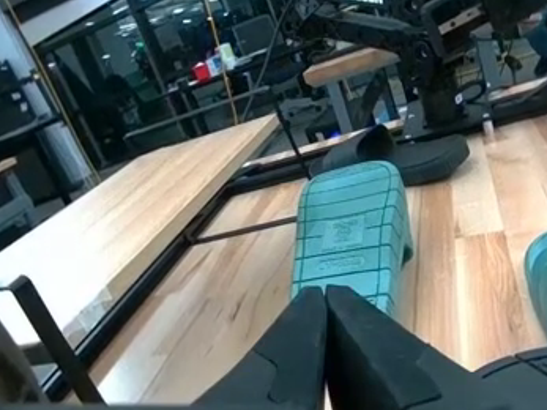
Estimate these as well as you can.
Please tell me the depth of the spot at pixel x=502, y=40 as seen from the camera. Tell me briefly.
Roughly 55 centimeters.
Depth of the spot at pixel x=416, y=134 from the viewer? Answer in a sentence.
It's roughly 74 centimeters from the lens.
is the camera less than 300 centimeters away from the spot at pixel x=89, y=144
no
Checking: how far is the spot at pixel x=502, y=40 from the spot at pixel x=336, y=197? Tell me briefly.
Somewhere around 26 centimeters.
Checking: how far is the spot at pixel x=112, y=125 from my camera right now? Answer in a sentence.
That's 431 centimeters.
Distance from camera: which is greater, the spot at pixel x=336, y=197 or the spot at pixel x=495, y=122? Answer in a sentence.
I'd go with the spot at pixel x=495, y=122.
